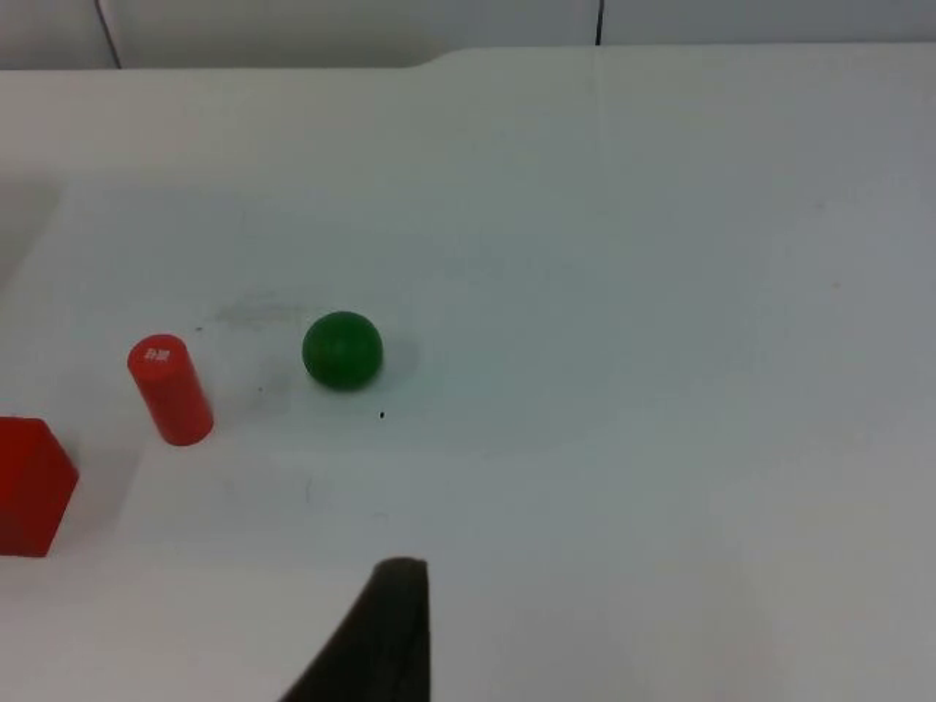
Looking through the camera, the green ball at (344, 350) is about 47.3 centimeters away.
Tip to tip, the cylinder at (170, 389) measures about 6.3 centimeters.
The real width of the green ball at (344, 350) is roughly 4.4 centimeters.
